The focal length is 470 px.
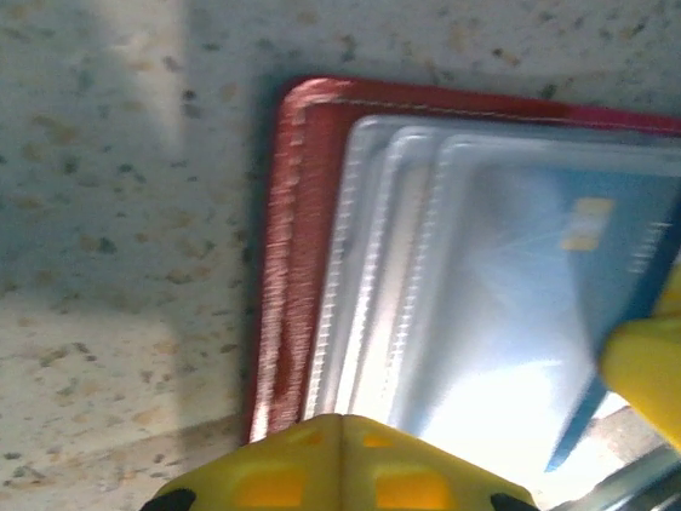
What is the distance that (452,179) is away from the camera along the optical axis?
8.2cm

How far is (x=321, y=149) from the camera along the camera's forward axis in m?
0.071

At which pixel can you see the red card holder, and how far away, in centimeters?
(292, 257), 7.6 centimeters

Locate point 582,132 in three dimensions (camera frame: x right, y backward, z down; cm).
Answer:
(4.7, -9.3, -2.4)

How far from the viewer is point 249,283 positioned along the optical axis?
0.080 meters

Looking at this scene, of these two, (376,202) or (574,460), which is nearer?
(376,202)

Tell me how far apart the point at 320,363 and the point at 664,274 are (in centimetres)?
9.0

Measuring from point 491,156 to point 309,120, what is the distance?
3.4 centimetres

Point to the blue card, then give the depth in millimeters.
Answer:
[577, 282], 107 millimeters

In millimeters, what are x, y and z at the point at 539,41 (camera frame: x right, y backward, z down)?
(36, -86, -39)

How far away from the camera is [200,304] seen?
0.077 meters

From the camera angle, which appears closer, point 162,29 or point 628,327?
point 162,29

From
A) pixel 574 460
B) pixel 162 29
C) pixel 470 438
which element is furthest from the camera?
pixel 574 460

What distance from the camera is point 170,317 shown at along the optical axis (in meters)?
0.076

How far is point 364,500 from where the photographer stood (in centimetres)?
6.0

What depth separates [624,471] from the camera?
260 millimetres

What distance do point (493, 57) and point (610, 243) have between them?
5.3cm

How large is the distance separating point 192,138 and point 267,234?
18 mm

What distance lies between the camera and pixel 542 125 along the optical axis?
0.289 ft
